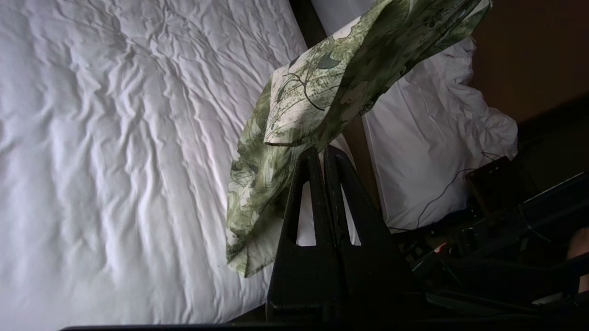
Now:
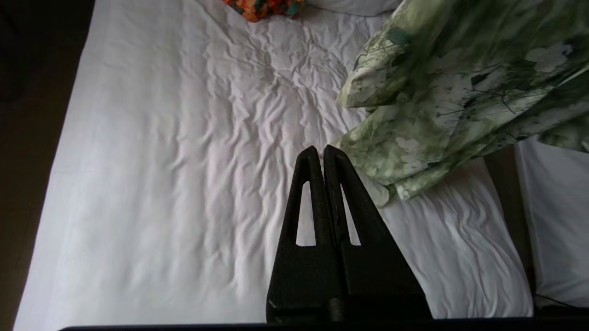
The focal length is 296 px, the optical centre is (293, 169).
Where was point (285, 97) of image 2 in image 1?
[143, 67]
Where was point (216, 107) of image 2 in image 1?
[52, 77]
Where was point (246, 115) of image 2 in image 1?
[97, 86]
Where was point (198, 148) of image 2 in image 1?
[34, 126]
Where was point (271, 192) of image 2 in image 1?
[140, 168]
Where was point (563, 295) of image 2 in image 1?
[399, 223]
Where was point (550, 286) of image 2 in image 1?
[392, 218]
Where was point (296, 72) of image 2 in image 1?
[153, 40]
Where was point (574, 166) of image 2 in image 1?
[399, 124]
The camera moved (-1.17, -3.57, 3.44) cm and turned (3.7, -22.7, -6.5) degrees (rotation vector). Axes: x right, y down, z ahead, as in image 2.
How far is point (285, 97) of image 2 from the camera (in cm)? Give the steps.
Match in image 1: (143, 67)
Lens distortion: small
Without the rotation = (143, 67) rotated by (-3.7, 22.7, 6.5) degrees = (282, 89)
Parallax in y = 89 − 97 = -8 px, too small to triangulate
Depth ≈ 83.0 cm
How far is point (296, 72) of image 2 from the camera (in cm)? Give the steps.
Match in image 1: (153, 40)
Lens distortion: small
Without the rotation = (153, 40) rotated by (-3.7, 22.7, 6.5) degrees = (293, 65)
Parallax in y = 65 − 72 = -7 px, too small to triangulate
Depth ≈ 88.3 cm
